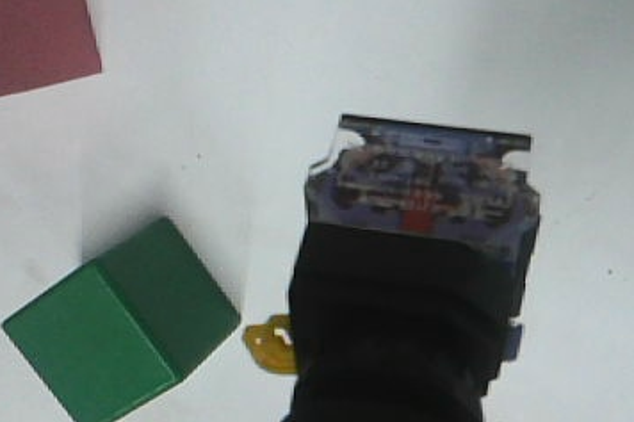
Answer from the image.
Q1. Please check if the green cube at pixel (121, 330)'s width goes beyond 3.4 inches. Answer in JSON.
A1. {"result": false}

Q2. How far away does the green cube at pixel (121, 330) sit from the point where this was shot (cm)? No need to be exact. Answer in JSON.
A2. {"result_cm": 27}

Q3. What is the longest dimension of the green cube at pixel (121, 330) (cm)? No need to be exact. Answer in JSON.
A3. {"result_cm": 6}

